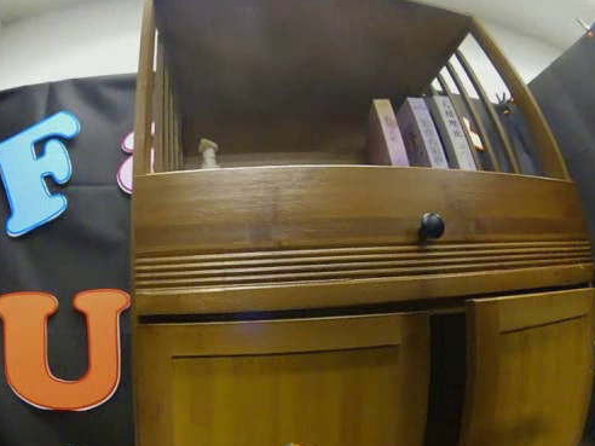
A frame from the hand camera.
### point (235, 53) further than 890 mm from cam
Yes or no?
No

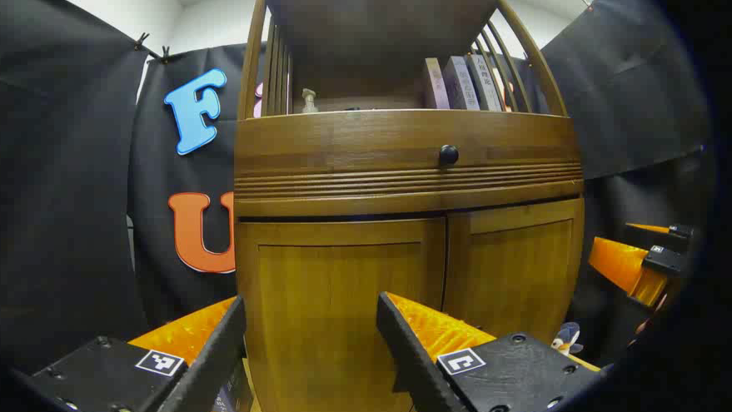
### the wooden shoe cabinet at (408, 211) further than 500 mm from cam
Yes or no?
No

